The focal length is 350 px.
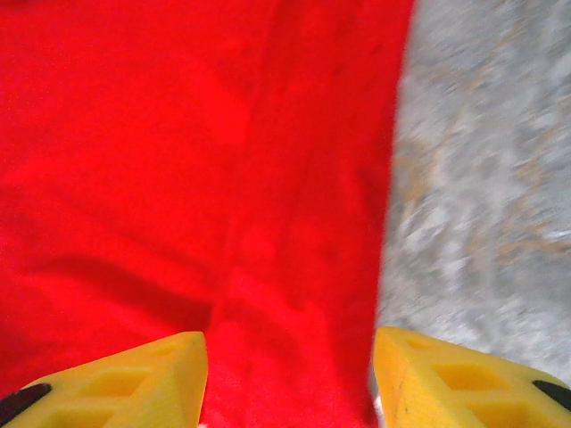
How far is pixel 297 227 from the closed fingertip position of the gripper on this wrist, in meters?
0.082

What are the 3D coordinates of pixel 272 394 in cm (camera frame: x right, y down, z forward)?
(-0.7, 9.0, 17.3)

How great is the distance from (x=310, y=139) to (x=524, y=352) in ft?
0.452

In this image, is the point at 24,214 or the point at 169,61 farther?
the point at 24,214

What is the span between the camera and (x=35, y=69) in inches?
7.85

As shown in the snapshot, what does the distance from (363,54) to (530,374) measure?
0.471 feet

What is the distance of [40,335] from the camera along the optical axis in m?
0.207

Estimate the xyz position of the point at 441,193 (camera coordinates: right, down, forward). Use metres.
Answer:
(0.072, -0.010, 0.161)

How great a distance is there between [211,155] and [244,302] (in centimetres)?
7.7

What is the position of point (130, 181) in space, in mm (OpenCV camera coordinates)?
(-85, -18, 189)

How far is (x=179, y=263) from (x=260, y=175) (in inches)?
2.50

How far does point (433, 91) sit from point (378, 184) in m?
0.049

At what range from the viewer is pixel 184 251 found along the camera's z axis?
18.2cm

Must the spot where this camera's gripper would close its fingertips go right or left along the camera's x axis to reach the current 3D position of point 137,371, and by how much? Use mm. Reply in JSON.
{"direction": "left", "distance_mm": 32}

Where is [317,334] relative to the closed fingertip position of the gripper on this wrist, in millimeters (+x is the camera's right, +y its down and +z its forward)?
(13, 22, 72)

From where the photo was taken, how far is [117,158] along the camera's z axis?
19.1 centimetres

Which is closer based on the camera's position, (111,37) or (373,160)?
(373,160)

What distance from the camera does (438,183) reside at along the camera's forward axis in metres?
0.161

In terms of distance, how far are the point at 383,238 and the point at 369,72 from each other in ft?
0.256

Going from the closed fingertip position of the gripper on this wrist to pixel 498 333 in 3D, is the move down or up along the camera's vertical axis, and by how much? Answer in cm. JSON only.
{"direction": "down", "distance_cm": 1.9}

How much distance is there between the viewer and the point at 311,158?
169 mm

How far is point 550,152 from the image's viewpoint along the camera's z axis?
150mm

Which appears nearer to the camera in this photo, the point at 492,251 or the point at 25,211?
the point at 492,251

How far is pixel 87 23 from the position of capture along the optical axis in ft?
0.618

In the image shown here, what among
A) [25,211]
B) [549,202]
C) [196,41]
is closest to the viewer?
[549,202]

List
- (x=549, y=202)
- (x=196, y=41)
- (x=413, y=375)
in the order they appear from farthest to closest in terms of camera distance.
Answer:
(x=196, y=41) > (x=549, y=202) > (x=413, y=375)

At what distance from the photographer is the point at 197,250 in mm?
181
